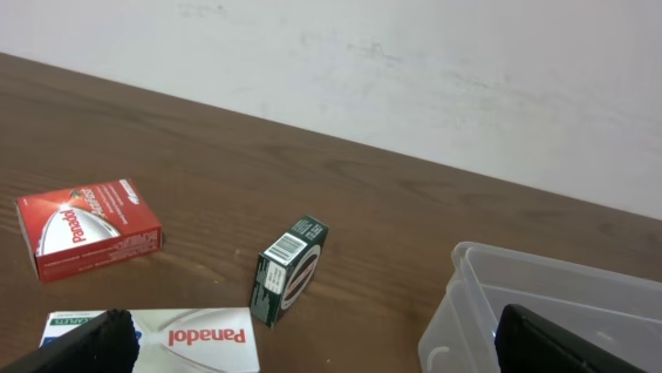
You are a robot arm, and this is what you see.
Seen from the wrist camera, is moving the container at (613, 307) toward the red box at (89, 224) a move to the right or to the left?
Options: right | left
left

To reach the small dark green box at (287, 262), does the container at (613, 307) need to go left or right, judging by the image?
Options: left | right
left

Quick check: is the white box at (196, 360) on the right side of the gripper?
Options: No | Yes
No

